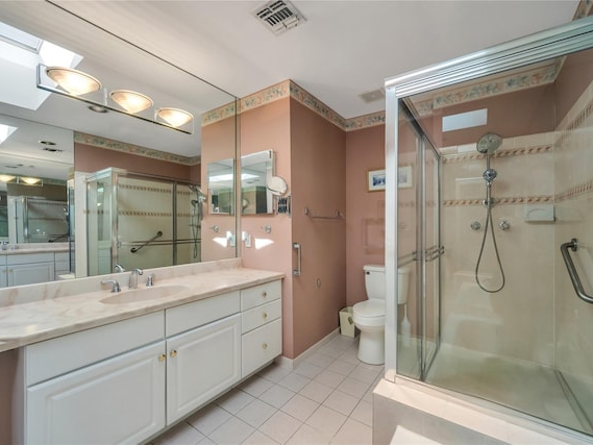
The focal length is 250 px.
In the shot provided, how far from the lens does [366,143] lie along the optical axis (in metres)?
2.82

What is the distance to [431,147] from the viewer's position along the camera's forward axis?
199cm

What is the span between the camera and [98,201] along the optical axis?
1676 mm

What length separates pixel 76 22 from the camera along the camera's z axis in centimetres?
149

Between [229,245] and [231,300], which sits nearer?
[231,300]

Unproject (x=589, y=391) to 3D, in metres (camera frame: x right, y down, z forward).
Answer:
(1.58, 0.91, 1.30)

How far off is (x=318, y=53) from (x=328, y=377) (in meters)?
2.45

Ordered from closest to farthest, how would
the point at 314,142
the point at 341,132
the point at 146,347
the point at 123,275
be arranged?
the point at 146,347, the point at 123,275, the point at 314,142, the point at 341,132

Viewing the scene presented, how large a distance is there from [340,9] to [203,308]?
1926mm

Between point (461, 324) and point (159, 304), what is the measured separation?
91.3 inches

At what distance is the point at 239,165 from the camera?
2466 mm

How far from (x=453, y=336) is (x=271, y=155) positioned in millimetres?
2225

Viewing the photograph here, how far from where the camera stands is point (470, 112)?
6.75ft

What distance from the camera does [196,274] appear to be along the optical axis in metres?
2.10

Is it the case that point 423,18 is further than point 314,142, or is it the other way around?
point 314,142

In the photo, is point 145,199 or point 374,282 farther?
point 374,282

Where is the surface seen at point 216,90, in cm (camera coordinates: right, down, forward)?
(-70, -116, 223)

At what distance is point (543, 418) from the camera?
0.97m

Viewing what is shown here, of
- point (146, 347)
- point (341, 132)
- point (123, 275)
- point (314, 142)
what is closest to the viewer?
point (146, 347)

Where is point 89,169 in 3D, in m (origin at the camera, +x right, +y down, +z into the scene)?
(-1.31, -0.34, 1.63)

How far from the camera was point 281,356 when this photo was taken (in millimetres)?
2169

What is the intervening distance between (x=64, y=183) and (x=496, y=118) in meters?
3.13

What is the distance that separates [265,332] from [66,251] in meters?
1.38
